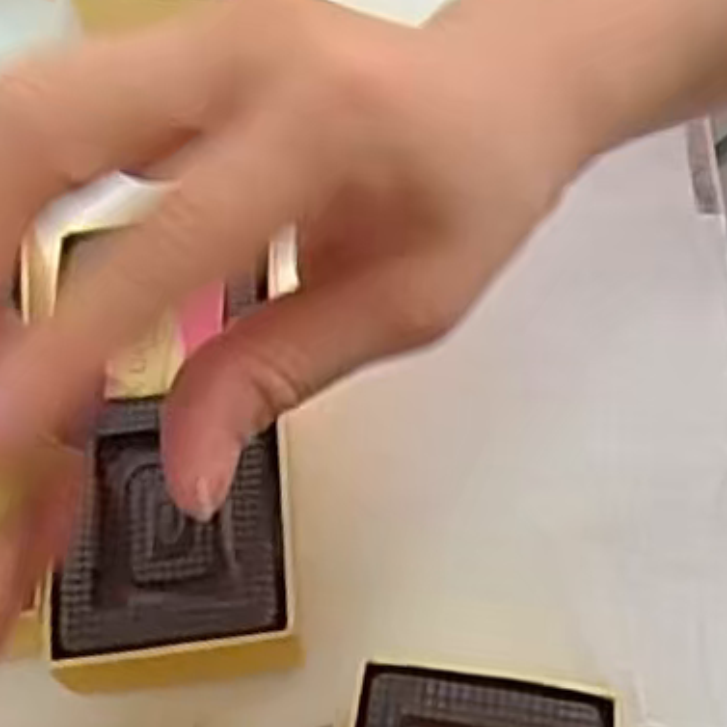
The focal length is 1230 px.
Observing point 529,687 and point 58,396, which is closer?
point 58,396

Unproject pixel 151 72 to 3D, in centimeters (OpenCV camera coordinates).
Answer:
(-3.5, -4.7, 19.5)

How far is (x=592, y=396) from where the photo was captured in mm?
331

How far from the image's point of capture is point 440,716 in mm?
271

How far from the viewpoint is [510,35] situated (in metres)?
0.249

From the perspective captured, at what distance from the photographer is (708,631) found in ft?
0.998

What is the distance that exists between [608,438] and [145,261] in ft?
0.580

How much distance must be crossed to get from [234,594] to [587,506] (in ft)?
0.310

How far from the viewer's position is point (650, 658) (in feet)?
0.992

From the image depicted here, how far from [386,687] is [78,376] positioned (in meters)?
0.120

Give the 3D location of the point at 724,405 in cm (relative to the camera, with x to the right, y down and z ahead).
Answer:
(9.4, 1.0, 32.9)

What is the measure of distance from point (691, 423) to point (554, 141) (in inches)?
4.46

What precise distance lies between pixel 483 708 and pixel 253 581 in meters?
0.056

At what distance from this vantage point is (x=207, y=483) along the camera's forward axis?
0.207m

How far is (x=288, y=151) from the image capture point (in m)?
0.189

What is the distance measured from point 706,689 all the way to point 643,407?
0.071 meters

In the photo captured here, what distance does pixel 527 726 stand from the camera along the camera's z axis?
0.883ft

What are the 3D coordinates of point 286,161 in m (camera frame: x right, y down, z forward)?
(-0.012, -0.032, 0.188)

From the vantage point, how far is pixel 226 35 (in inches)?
7.78
